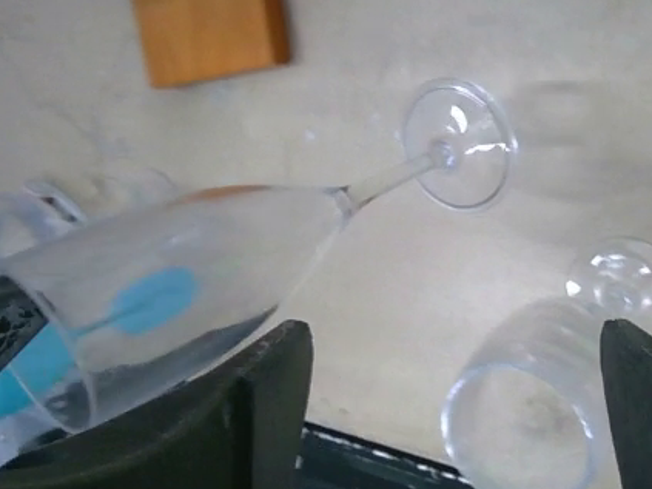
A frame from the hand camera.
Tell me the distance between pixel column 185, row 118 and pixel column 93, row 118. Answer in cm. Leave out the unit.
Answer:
10.7
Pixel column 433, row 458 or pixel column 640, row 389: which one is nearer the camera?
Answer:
pixel column 640, row 389
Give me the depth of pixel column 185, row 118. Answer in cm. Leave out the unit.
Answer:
54.6
